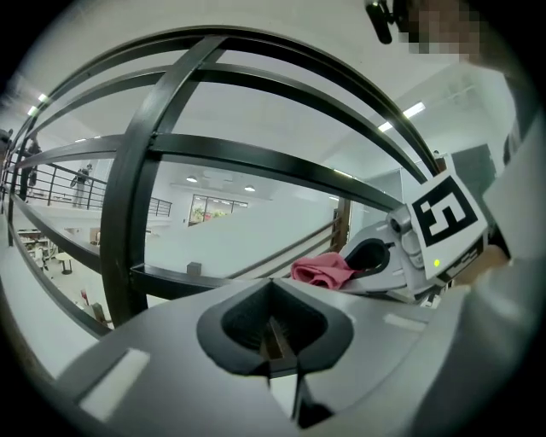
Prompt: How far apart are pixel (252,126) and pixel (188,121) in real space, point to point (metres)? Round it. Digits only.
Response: 1.9

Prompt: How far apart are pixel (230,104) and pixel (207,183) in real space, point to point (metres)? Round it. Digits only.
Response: 3.8

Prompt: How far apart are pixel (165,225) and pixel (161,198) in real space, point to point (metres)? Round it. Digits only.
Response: 1.4

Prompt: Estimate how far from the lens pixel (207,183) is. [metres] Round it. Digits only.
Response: 5.6

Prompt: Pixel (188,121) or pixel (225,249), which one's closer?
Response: pixel (225,249)

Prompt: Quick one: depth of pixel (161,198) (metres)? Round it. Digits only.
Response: 5.0

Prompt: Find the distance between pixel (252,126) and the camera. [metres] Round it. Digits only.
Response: 3.2

